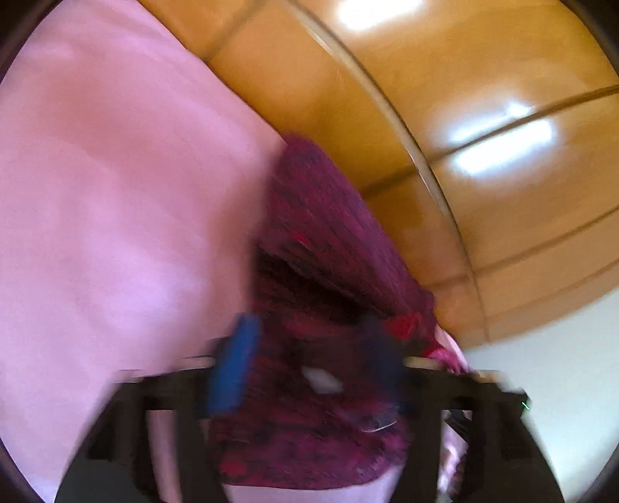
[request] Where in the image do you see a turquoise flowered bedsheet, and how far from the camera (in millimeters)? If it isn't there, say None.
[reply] None
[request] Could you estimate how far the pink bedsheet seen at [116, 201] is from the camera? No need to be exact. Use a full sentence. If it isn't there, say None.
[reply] In camera coordinates, the pink bedsheet seen at [116, 201] has a depth of 112 millimetres.
